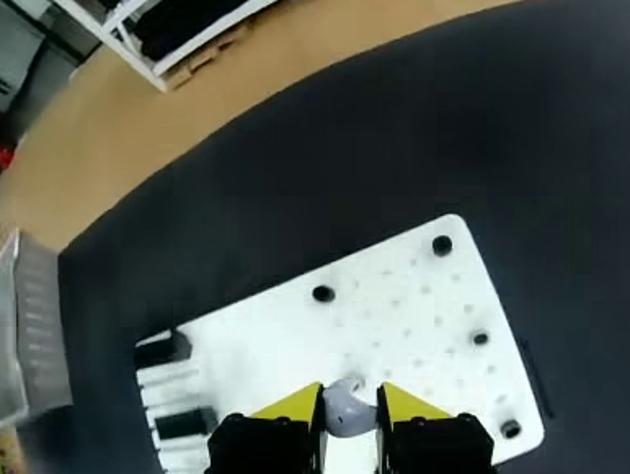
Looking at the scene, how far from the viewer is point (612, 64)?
19.2 cm

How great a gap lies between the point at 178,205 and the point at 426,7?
59.10 inches

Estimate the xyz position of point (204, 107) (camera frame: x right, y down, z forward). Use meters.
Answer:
(-0.546, -0.630, 1.542)

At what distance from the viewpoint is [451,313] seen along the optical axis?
0.635 ft

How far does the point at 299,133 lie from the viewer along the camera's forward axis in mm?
284

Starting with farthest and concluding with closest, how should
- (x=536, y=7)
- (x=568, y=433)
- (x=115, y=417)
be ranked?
(x=115, y=417), (x=536, y=7), (x=568, y=433)

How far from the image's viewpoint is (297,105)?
11.61 inches

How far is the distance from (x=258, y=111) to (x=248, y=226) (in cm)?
11.5

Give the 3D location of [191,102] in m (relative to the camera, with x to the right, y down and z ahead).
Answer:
(-0.643, -0.688, 1.600)

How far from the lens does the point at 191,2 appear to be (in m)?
1.43

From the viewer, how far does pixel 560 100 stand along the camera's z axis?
0.20m

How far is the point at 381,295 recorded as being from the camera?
214mm

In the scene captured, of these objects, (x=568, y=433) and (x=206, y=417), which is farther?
(x=206, y=417)

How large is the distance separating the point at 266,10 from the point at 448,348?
2022 millimetres

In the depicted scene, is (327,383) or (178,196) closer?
(327,383)

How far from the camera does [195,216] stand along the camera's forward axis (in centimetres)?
30.4

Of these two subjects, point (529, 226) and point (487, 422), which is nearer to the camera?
point (487, 422)

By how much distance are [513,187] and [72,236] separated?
7.400 ft

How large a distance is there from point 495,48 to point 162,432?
0.42 metres

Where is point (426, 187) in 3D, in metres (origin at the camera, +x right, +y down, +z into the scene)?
(0.076, -0.035, 0.228)

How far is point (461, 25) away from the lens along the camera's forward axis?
259mm

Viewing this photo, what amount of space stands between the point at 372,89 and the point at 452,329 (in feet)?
0.66

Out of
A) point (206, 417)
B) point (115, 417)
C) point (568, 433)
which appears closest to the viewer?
point (568, 433)
